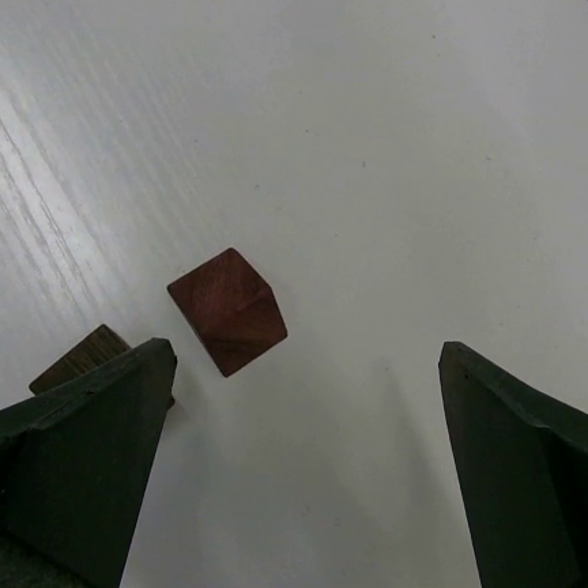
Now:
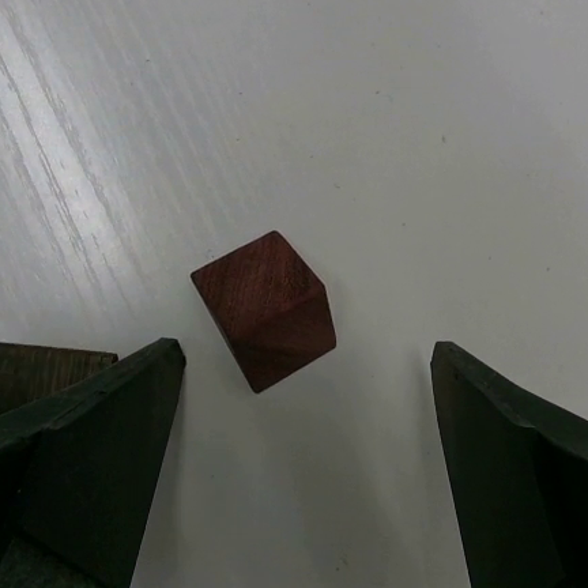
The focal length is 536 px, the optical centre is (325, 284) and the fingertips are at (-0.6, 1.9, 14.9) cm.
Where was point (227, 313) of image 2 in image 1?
[197, 314]
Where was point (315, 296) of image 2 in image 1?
[264, 296]
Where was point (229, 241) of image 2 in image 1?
[195, 258]
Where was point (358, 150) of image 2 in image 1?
[295, 179]
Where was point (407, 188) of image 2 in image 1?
[338, 207]
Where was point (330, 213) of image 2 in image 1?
[274, 230]
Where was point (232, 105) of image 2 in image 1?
[189, 151]
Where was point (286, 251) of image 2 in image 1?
[241, 263]
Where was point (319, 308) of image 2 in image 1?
[268, 306]
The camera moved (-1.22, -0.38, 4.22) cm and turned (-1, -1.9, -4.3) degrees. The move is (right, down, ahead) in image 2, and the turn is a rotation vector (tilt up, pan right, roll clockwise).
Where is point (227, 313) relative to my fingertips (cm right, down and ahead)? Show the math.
In image 1: (197, 314)
Lens distortion: small
With the camera's turn undone = (197, 314) rotated by (1, 1.9, 4.3) degrees = (214, 296)
Parallax in y = 296 - 313 = -17 px
Pixels from centre = 296 - 284 = 12 px
Depth = (focal length * move down - pixels from centre * move ahead) / parallax = (536 * (-0.38) - 12 * 4.22) / (-17) = (-203.68 - 50.64) / (-17) = -254.32 / (-17) = 15.0 cm
Right of the camera = (x - centre x) * depth / focal length = (227 - 325) * 15.0 / 536 = -2.7 cm
Down from the camera = (y - centre y) * depth / focal length = (313 - 284) * 15.0 / 536 = 0.8 cm
Offset = (right, down, depth) - fingertips = (-2.7, 0.8, 15.0) - (-0.6, 1.9, 14.9) = (-2.1, -1.1, 0.1) cm
If I closed now, would that point be between the fingertips? maybe
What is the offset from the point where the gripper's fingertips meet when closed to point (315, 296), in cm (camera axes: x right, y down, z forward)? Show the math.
In image 1: (264, 296)
Lens distortion: small
With the camera's turn undone = (264, 296) rotated by (1, 1.9, 4.3) degrees = (282, 283)
Parallax in x = 282 - 315 = -33 px
Pixels from centre = 282 - 325 = -43 px
Depth = (focal length * move right - pixels from centre * move ahead) / parallax = (536 * (-1.22) - (-43) * 4.22) / (-33) = (-653.92 - (-181.46)) / (-33) = -472.46 / (-33) = 14.3 cm
Right of the camera = (x - centre x) * depth / focal length = (315 - 325) * 14.3 / 536 = -0.3 cm
Down from the camera = (y - centre y) * depth / focal length = (296 - 284) * 14.3 / 536 = 0.3 cm
Offset = (right, down, depth) - fingertips = (-0.3, 0.3, 14.3) - (-0.6, 1.9, 14.9) = (0.3, -1.6, -0.6) cm
If I closed now, would that point be between the fingertips? maybe
